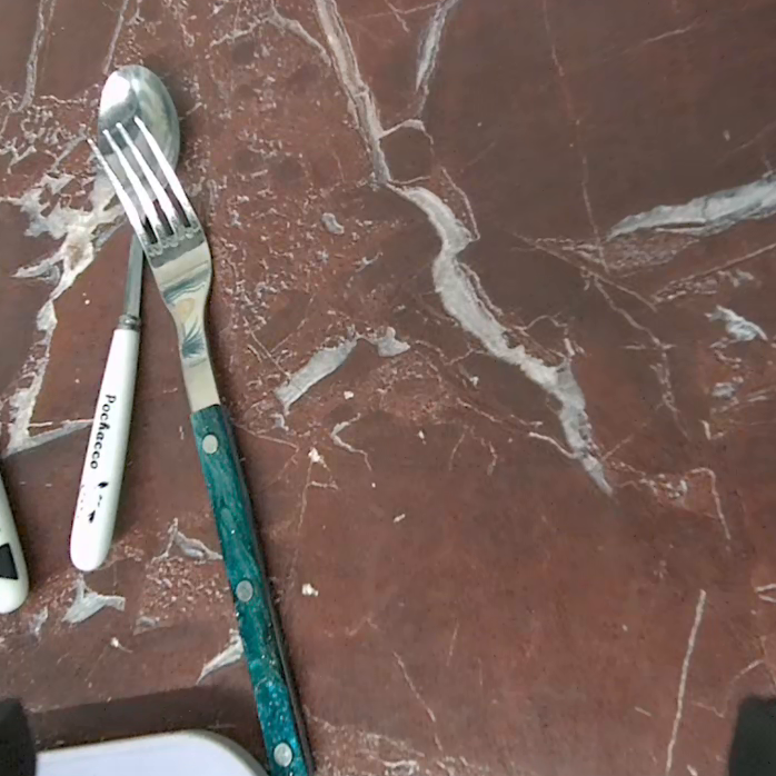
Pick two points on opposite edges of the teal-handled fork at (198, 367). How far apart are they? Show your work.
Actual span ≈ 21.5 cm
Endpoints: (130, 122), (307, 754)
Span in the image = √((307 − 130)² + (754 − 122)²) = 656 px
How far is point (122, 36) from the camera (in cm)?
31.6
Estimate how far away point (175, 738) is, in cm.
23.6
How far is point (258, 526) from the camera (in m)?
0.255
